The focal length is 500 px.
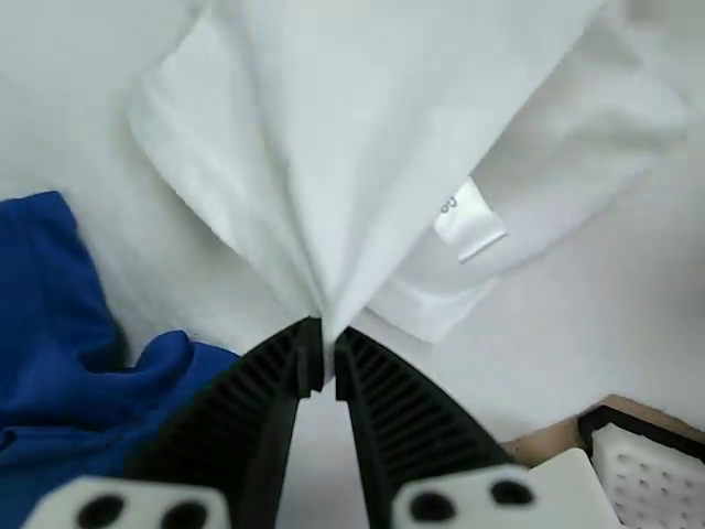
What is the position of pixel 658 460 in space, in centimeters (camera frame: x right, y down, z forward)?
(13.3, 8.5, 21.7)

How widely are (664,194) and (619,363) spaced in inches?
2.93

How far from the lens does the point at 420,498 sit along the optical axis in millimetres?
73

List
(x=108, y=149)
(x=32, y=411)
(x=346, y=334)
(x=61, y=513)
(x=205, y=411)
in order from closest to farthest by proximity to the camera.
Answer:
(x=61, y=513), (x=205, y=411), (x=346, y=334), (x=32, y=411), (x=108, y=149)

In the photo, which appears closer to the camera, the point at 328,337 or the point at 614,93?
the point at 328,337

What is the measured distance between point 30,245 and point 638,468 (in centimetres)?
27.3

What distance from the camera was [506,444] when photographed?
236 mm

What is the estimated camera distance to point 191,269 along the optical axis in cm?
22.5

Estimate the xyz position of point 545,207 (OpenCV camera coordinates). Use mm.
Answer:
(79, -23, 203)

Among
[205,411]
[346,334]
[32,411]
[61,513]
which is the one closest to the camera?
[61,513]

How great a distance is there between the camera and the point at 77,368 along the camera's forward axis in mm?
182

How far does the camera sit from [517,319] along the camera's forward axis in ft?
0.714

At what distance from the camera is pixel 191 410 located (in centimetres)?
9.4

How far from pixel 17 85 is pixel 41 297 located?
0.090m

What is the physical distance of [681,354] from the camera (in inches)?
8.48

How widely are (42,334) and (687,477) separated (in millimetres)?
278

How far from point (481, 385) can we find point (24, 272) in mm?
200

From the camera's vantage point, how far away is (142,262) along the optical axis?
0.744 feet

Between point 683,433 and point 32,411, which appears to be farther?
point 683,433

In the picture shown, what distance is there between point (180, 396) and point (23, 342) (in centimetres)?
6.3

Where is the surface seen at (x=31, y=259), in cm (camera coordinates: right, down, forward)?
(-13.0, -0.2, 20.2)

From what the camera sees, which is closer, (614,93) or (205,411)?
(205,411)

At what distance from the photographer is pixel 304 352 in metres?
0.117
